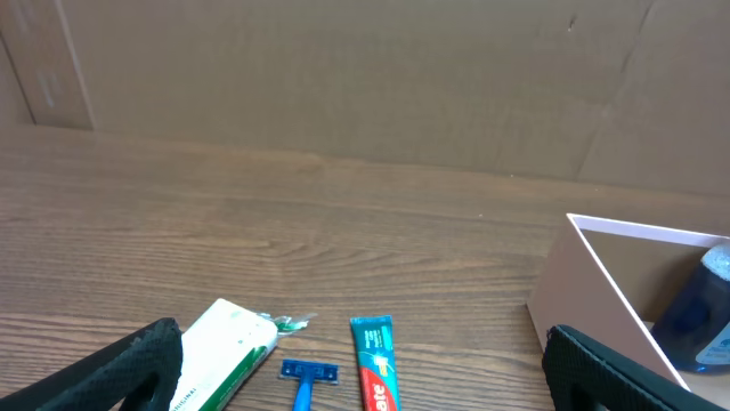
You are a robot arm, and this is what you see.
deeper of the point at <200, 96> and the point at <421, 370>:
the point at <200, 96>
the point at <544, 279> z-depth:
12.8 inches
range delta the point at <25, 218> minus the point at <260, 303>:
2.6 inches
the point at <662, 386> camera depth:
2.5 inches
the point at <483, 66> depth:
21.2 inches
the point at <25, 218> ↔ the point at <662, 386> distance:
20.7 inches
